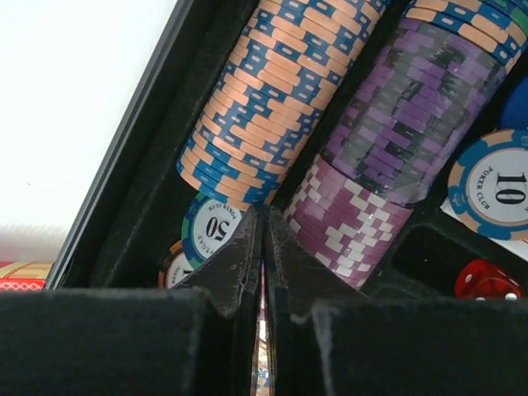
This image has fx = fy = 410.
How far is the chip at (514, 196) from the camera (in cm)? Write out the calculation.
Actual size ~ 3.9 cm
Edges: (514, 130), (514, 239)
Size in the image = 239 - 130 = 109 px
Distance from the camera = focal length * actual size / size in the image = 410 * 3.9 / 109 = 14.7 cm
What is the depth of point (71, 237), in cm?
15.3
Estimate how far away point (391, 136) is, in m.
0.131
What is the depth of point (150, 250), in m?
0.183
